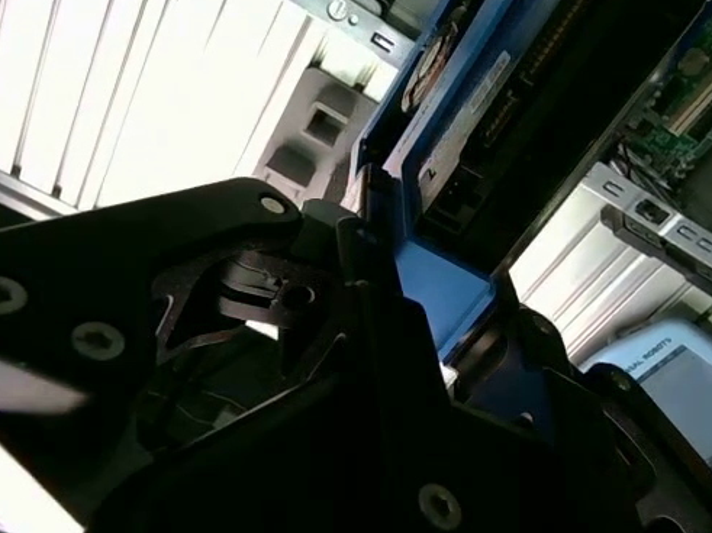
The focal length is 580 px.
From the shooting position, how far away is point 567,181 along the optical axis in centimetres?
12.7

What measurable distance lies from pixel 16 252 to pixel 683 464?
4.58 inches

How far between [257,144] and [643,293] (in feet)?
1.273

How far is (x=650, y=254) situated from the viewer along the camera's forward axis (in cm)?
35.3

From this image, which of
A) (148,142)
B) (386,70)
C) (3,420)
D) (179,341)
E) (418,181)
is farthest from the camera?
(148,142)

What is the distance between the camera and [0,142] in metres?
0.533

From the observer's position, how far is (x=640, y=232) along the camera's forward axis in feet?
1.124

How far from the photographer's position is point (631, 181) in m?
0.307

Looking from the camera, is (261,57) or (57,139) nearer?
(261,57)

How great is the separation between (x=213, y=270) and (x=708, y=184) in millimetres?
438

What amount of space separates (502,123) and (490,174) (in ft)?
0.038

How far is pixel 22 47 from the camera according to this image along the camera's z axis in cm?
48.3

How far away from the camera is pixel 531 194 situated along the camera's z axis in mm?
129

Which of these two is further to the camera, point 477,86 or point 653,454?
point 477,86

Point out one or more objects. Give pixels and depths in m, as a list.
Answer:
- disk (474, 96): 0.138 m

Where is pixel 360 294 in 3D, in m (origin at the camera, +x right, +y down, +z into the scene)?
(0.001, 0.005, 0.096)

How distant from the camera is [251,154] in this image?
1.676 feet

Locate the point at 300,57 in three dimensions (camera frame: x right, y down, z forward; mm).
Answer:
(-44, -169, 462)
